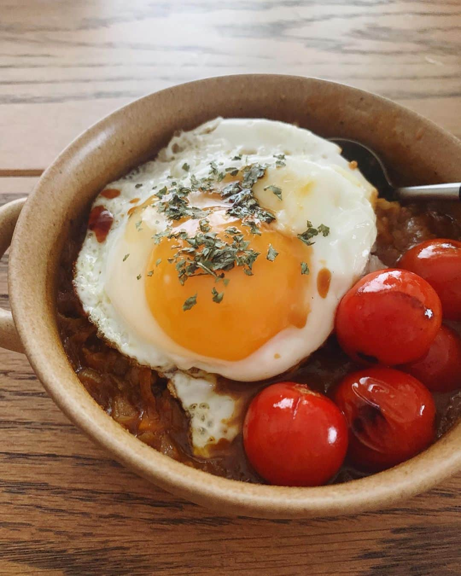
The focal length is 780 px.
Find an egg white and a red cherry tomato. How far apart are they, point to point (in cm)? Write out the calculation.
Egg white: pixel (300, 202), depth ≈ 21.0 cm
Red cherry tomato: pixel (388, 318), depth ≈ 18.9 cm
Gap across the image ≈ 3.6 cm
Depth gap = 21.0 - 18.9 = 2.1 cm
Distance = √(gap across the image² + depth gap²) = √(3.6² + 2.1²) = 4.2 cm
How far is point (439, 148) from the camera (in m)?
0.224
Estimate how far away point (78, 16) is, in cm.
29.2
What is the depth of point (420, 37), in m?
0.290
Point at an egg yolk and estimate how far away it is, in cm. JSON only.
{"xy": [240, 296], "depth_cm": 19.7}
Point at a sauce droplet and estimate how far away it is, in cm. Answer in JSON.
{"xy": [100, 222], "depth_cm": 22.0}
